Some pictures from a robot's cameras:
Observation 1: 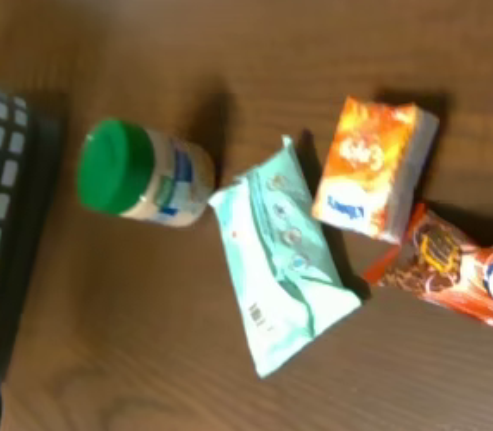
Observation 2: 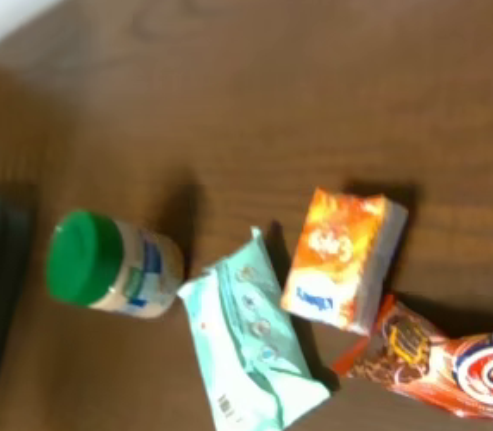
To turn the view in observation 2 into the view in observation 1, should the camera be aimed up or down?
Down

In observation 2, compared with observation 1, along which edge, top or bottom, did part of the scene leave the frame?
Bottom

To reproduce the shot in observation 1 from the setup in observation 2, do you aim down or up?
Down

